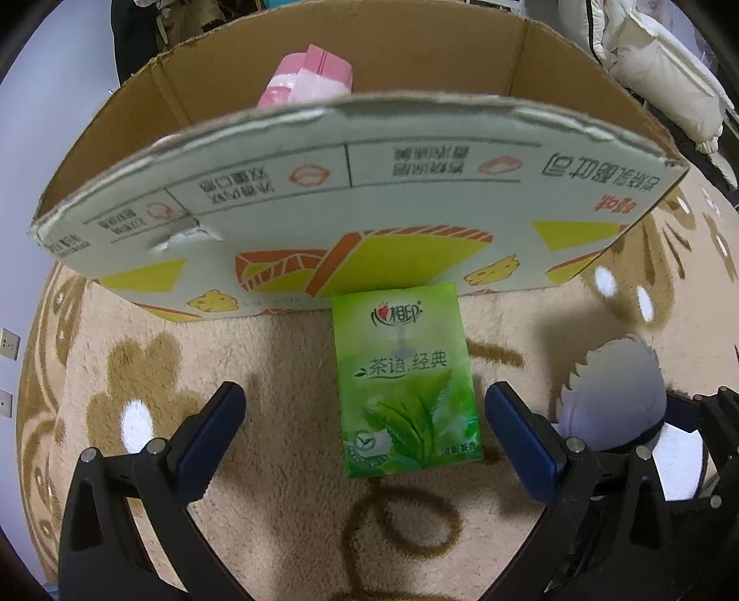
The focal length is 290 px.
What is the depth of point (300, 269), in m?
0.097
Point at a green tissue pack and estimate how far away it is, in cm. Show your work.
Position in the image: (406, 382)
Opposite edges: (338, 388), (471, 371)
Size in pixels = √((471 − 338)² + (388 − 371)²) = 134 px
True size ≈ 5.1 cm
Distance = focal length × true size / size in pixels = 290 × 5.1 / 134 = 11.0 cm
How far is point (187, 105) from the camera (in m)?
0.134
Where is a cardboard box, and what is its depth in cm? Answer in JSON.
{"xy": [351, 204], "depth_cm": 6.7}
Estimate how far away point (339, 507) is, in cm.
10.7
